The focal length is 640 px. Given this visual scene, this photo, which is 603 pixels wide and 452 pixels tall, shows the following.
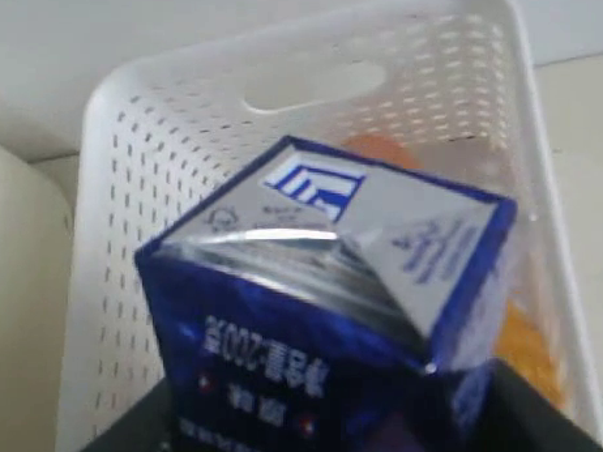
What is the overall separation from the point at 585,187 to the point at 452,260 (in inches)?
7.44

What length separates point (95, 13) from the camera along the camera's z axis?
0.790 ft

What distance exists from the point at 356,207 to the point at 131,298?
15.6 cm

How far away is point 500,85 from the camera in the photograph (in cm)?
20.7

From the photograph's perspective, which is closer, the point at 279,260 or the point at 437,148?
the point at 279,260

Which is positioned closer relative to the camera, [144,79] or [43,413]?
[144,79]

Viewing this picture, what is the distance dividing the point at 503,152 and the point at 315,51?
0.290 feet

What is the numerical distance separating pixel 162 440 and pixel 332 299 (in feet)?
0.117

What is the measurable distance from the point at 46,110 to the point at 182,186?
9.0 cm

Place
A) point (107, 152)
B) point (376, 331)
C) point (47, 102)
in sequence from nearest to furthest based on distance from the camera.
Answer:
point (376, 331) → point (107, 152) → point (47, 102)

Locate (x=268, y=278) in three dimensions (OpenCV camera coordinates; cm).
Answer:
(-0.4, 0.6, 7.1)

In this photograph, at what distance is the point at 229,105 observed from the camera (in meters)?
0.240

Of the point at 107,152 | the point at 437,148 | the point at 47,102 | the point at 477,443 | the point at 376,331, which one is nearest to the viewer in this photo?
the point at 376,331

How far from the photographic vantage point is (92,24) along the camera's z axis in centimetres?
24.7

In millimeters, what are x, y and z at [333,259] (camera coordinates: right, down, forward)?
(4, 4, 75)

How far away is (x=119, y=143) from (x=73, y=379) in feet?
0.271

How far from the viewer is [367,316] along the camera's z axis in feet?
0.225

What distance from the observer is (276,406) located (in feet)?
0.250

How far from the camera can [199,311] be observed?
0.075m

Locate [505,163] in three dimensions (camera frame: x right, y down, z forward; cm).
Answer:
(8.0, -2.4, 24.8)

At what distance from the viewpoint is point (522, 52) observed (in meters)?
0.172

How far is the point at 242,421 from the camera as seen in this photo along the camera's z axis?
80 millimetres

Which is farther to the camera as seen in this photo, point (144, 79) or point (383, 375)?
point (144, 79)
